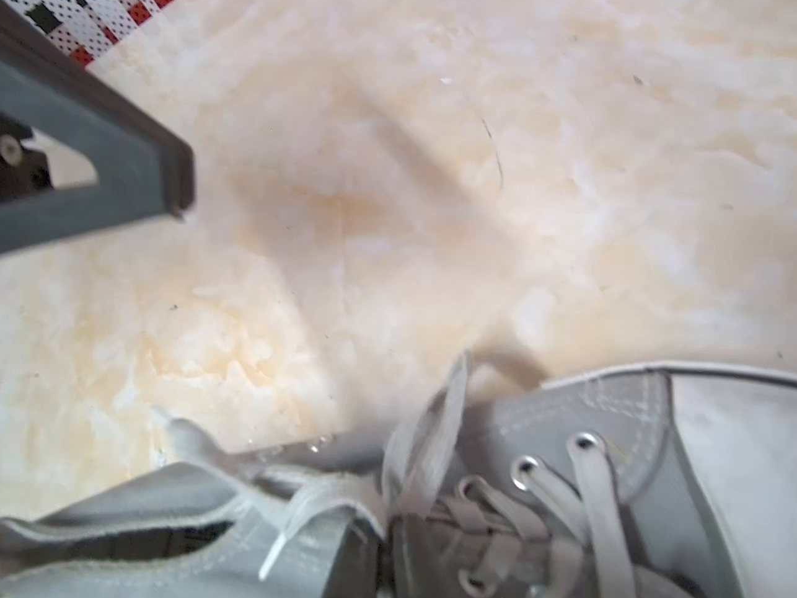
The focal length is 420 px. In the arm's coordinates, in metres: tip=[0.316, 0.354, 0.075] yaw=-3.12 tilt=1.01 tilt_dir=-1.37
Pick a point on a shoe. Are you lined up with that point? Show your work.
Shoe: at (696, 527)
Going straight down, the gripper lands at: (382, 551)
Gap right in the image ≈ 0.071 m
Gap up in the image ≈ 0.005 m
Image right, in the arm's axes = (cos(yaw), sin(yaw)) = (cos(-3.12), sin(-3.12)) = (-1.000, -0.022)
Image up, in the arm's axes = (-sin(yaw), cos(yaw)) = (0.022, -1.000)
Move = gap right × image right + gap up × image up = 0.071 × (-1.000, -0.022) + 0.005 × (0.022, -1.000) = (-0.071, -0.007) m
Goal = tip + move = (0.316, 0.354) + (-0.071, -0.007) = (0.245, 0.347) m
Length of the move = √((-0.071)² + (-0.007)²) = 0.071 m
Lined up (within 0.02 m)? 0.071 ≥ 0.02, so no
